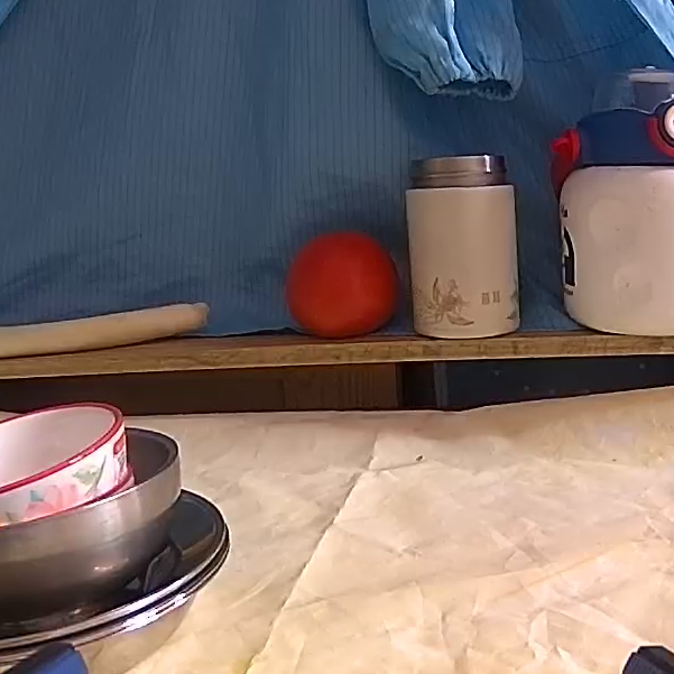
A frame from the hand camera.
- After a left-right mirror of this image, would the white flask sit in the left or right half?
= left
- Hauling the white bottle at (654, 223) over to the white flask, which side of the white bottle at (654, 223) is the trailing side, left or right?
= right
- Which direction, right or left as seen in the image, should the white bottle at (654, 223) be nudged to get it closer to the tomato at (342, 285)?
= left
